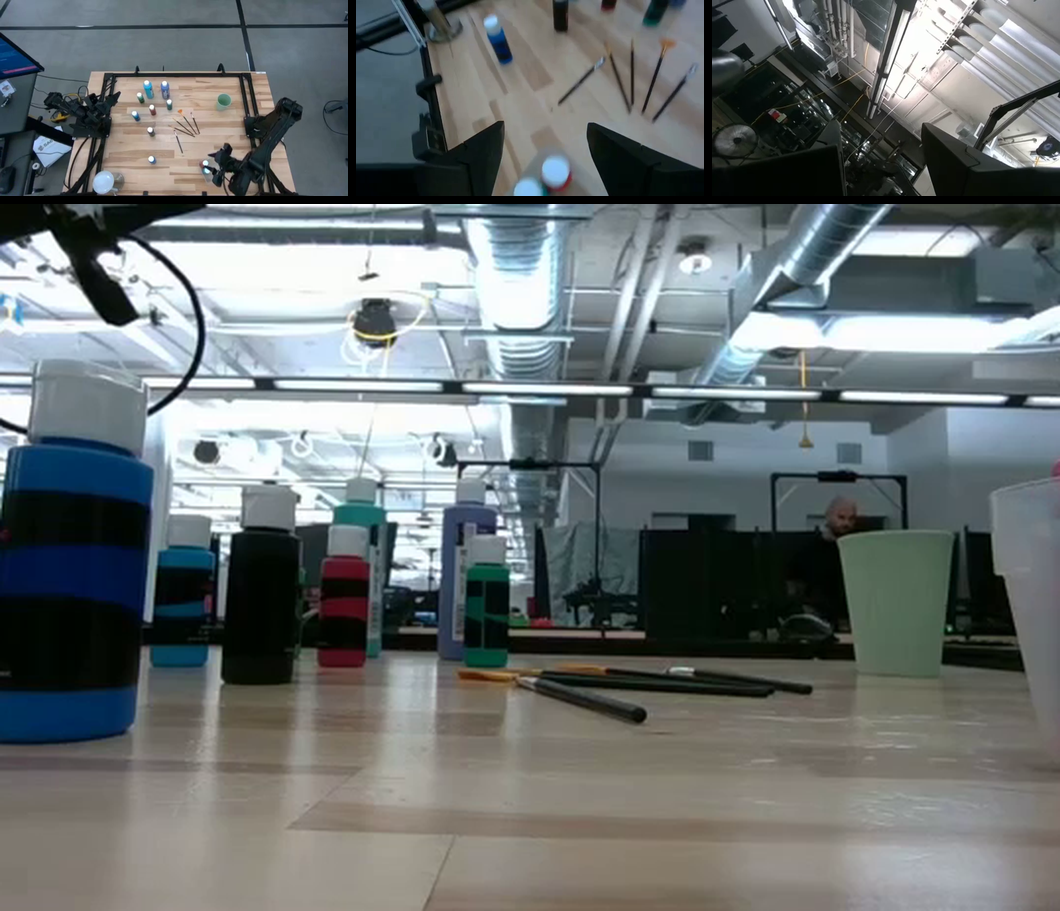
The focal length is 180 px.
from the fingertips, is the white cap at (555,170) under 20cm away
A) Yes
B) No
A
